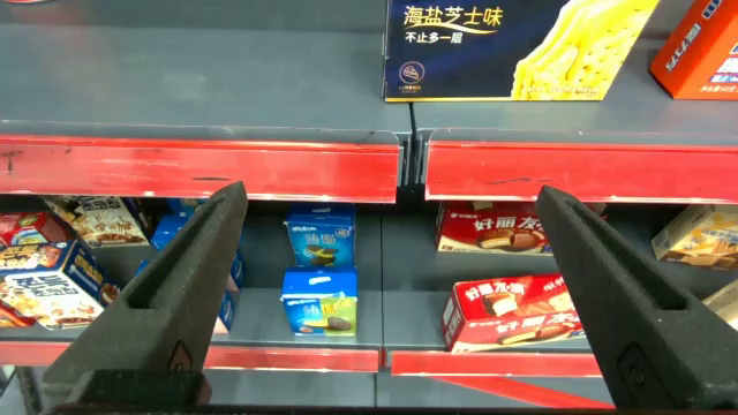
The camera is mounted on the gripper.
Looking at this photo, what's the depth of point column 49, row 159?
Approximately 24.9 cm.
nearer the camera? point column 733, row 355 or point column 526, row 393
Pretty sure it's point column 733, row 355.
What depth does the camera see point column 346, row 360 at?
Roughly 57.8 cm.
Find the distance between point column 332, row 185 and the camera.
25.7 cm or so.
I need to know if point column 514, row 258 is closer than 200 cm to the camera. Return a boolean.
True
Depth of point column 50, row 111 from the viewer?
Close to 25.7 cm.
